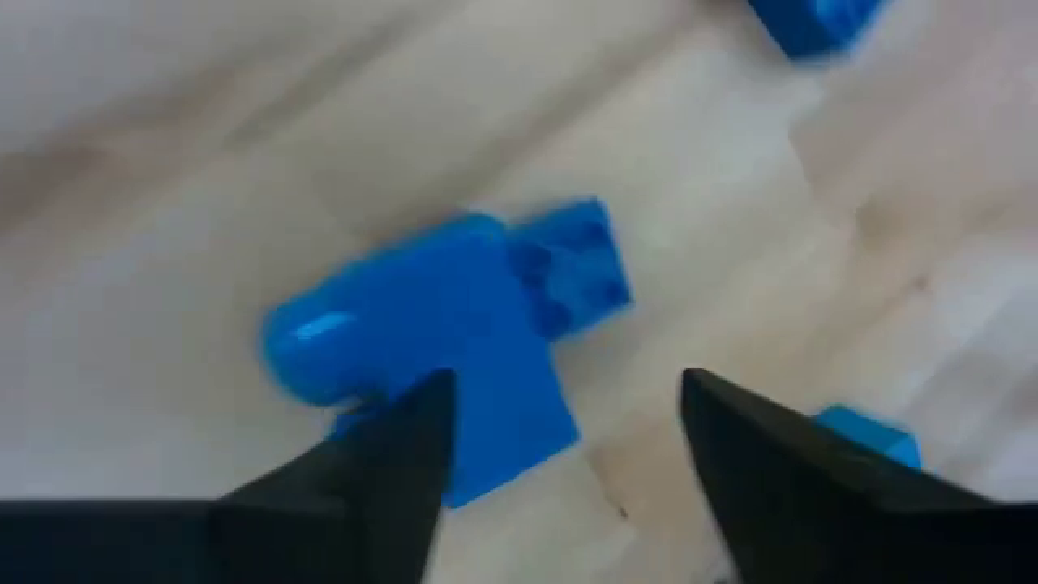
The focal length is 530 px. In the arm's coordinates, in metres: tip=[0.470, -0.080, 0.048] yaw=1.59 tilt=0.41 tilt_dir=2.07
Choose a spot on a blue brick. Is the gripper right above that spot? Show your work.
Blue brick: pixel (438, 331)
Going straight down, the gripper lands at: (537, 364)
Gap right in the image ~ -0.024 m
Gap up in the image ~ 0.010 m
Image right, in the arm's axes = (cos(yaw), sin(yaw)) = (cos(1.59), sin(1.59)) = (-0.019, 1.000)
Image up, in the arm's axes = (-sin(yaw), cos(yaw)) = (-1.000, -0.019)
Move = gap right * image right + gap up * image up = -0.024 * (-0.019, 1.000) + 0.010 * (-1.000, -0.019) = (-0.010, -0.024) m
Target = tip + move = (0.470, -0.080) + (-0.010, -0.024) = (0.460, -0.104) m
Distance to move = sqrt((-0.010)**2 + (-0.024)**2) = 0.026 m
Lined up (within 0.02 m)? 0.026 >= 0.02, so no
